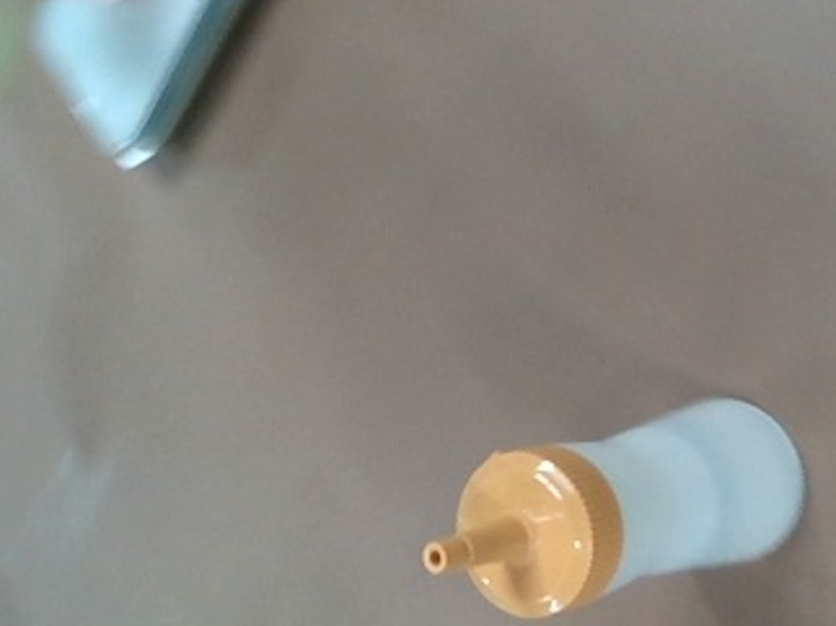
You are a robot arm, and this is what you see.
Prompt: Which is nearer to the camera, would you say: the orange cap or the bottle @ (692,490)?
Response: The orange cap, by the look of it.

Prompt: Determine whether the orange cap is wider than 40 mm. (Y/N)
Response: Y.

